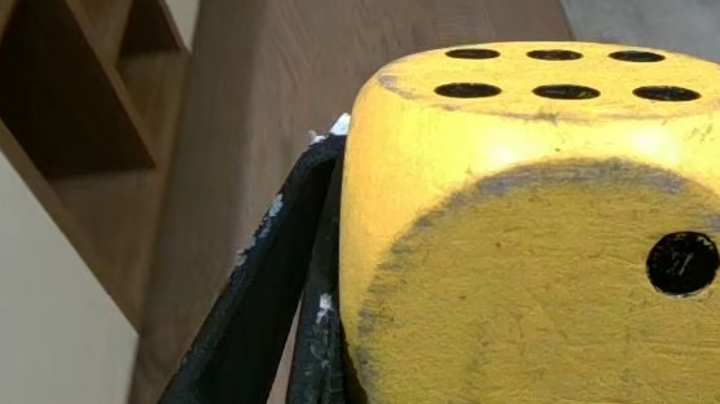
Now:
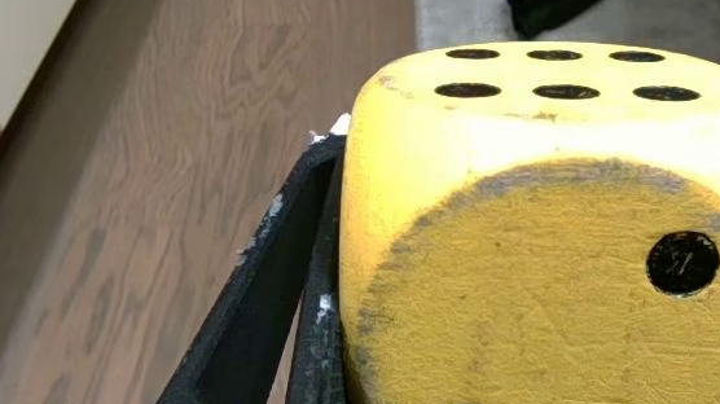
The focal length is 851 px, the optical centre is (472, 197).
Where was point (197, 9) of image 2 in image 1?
out of view
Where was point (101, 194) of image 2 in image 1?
[276, 109]
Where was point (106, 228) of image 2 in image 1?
[293, 138]
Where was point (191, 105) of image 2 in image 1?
[335, 19]
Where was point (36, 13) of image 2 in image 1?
out of view
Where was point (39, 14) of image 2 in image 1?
out of view
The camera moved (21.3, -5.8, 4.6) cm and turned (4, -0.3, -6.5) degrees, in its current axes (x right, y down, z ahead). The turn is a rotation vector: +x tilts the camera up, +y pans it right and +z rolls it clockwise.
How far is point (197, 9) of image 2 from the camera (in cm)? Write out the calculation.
Match in image 1: out of view, so can't triangulate
Depth by eye ≈ 126.3 cm
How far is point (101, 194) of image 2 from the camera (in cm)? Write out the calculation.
Match in image 1: (276, 109)
Lens distortion: small
Corrected for the turn = (276, 109) rotated by (-4, 0.3, 6.5) degrees = (290, 147)
Shift in x = 290 - 101 = 189 px
Pixels from centre = 290 - 472 = -182 px
Depth = (focal length · move right - pixels from centre · move ahead) / shift = (851 · 21.3 - (-182) · 4.6) / 189 = (18126.3 - (-837.2)) / 189 = 18963.5 / 189 = 100.3 cm
